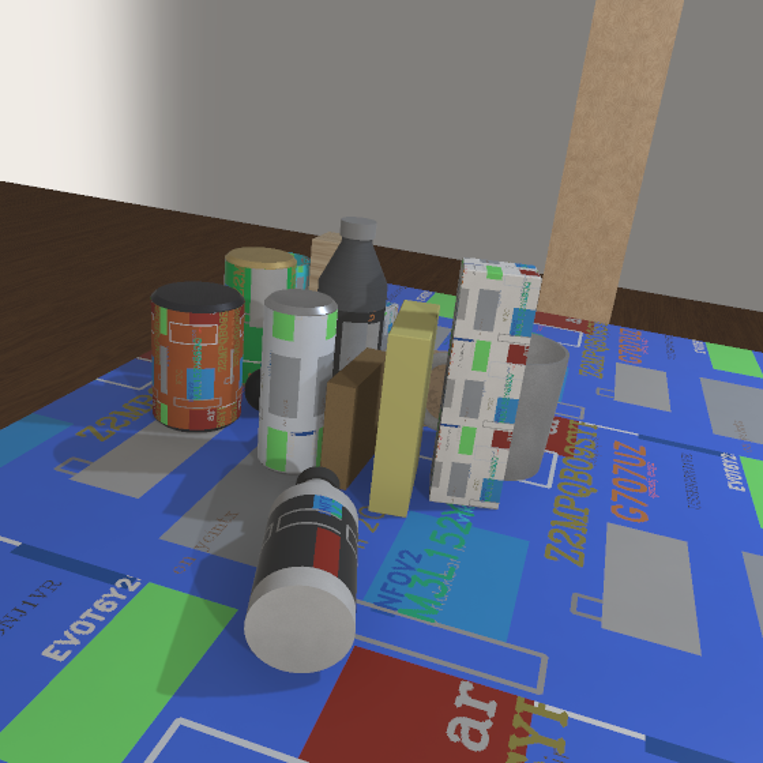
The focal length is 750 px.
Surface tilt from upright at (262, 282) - 0 deg
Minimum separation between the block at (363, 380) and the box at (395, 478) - 0.4 inches
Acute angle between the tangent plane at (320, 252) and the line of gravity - 0 deg
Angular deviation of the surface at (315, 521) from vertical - 86 deg
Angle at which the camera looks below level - 23 deg
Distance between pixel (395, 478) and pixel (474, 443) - 2.5 inches
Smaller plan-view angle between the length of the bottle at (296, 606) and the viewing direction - 3 deg
